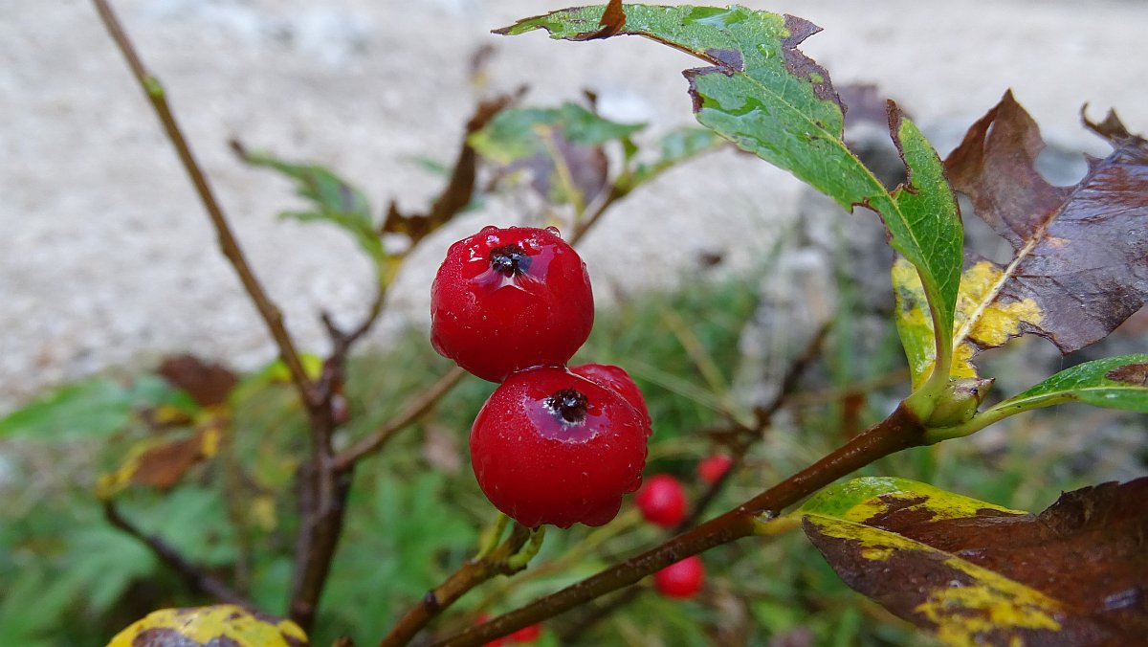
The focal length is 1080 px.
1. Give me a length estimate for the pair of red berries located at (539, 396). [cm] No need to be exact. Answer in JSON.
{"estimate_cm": 2}
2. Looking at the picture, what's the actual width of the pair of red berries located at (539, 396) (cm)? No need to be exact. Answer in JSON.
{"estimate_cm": 1}
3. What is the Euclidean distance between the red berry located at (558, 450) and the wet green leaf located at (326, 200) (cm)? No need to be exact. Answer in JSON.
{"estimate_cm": 9}
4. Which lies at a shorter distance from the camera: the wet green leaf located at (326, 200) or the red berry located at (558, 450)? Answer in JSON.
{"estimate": "red berry"}
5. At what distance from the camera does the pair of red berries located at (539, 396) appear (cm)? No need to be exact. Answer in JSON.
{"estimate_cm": 7}
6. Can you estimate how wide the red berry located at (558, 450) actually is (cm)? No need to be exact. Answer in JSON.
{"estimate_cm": 1}
